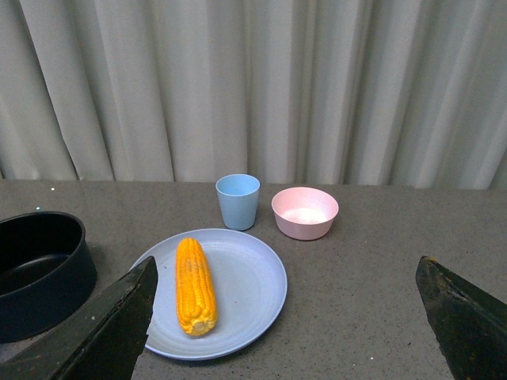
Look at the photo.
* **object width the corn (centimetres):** 4.6
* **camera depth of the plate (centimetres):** 48.2
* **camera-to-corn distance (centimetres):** 37.3
